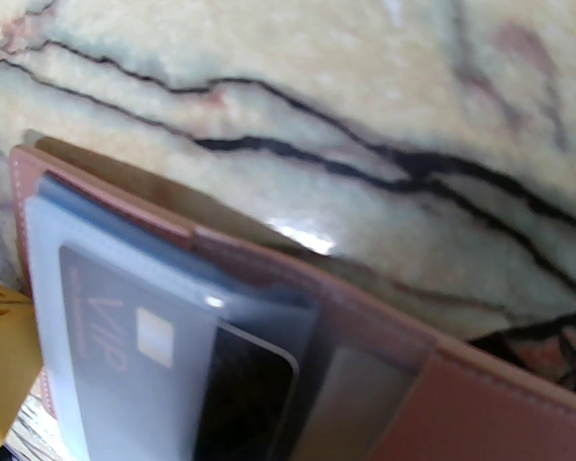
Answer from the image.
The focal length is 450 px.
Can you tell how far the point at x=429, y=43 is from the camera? About 54mm.
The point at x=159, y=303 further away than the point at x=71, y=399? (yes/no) no
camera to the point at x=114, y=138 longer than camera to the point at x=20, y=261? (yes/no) no
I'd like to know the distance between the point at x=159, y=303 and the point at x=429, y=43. approx 61mm
